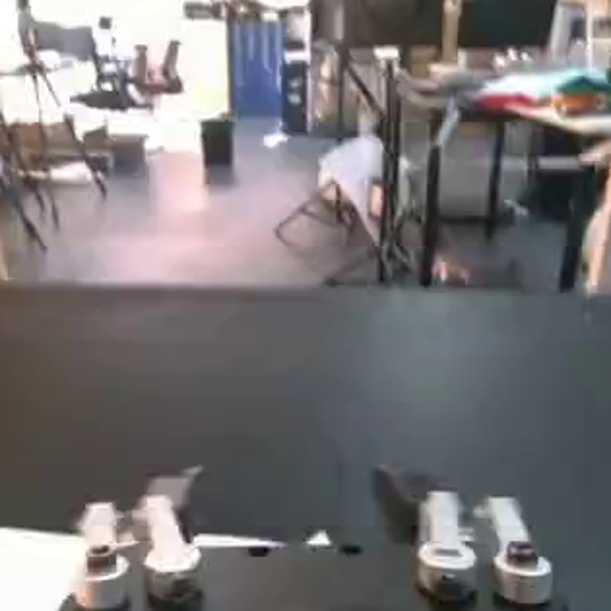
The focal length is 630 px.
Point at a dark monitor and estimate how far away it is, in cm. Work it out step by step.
Pixel: (509, 12)
Edge pixels: (460, 15), (553, 15)
Size in pixels = 553 - 460 = 93 px
Actual size: about 53.7 cm
Distance = focal length * actual size / size in pixels = 630 * 53.7 / 93 = 363.8 cm
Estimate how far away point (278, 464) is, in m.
0.326
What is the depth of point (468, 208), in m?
3.750
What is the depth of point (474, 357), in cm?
41.8
